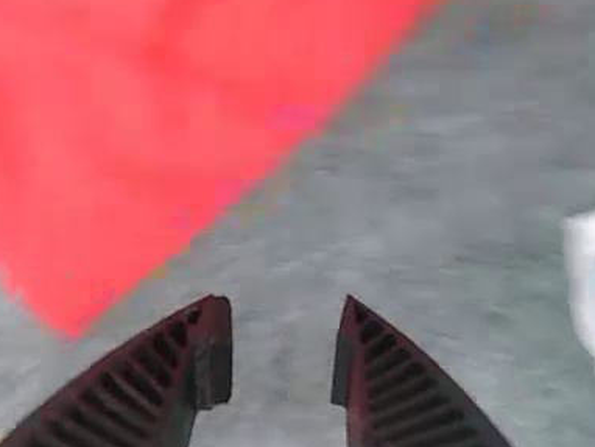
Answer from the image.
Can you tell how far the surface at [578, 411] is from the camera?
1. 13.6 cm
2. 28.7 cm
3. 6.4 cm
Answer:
2
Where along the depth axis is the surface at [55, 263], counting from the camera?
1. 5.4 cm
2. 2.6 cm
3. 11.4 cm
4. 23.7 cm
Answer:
4
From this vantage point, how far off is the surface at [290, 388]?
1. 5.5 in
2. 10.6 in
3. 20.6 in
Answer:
2
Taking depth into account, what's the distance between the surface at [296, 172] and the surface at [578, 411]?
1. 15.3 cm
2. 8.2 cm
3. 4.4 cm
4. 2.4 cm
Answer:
1
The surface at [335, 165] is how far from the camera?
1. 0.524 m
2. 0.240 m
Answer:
2
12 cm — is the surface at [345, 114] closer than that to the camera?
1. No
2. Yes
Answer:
1
